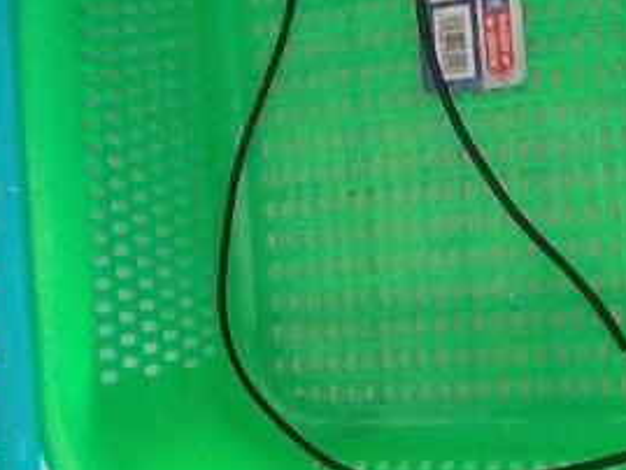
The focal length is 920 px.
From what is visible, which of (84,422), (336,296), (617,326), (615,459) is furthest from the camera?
(336,296)

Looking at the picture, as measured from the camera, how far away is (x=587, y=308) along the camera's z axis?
12.63 inches

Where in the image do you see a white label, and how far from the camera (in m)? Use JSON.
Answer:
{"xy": [473, 5], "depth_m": 0.333}

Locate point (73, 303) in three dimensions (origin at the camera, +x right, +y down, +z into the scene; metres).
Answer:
(-0.072, 0.021, 0.268)

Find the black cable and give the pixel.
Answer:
[238, 166]

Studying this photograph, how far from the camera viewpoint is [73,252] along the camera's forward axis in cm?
27.0

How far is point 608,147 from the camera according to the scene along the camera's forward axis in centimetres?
32.1

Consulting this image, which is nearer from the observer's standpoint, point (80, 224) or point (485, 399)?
point (80, 224)

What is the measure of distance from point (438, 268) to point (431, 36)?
0.272 feet

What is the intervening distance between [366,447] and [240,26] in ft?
0.540

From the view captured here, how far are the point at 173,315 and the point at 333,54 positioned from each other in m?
0.114

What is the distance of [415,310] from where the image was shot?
0.335 m

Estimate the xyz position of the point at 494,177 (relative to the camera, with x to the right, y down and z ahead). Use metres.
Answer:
(0.057, -0.018, 0.302)

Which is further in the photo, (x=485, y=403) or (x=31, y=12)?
(x=485, y=403)

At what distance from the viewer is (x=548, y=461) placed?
0.307m

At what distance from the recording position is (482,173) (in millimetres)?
306

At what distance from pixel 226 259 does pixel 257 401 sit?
0.178 feet

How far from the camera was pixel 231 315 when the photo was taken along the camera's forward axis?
34.7 cm

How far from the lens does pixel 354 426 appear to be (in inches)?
13.26
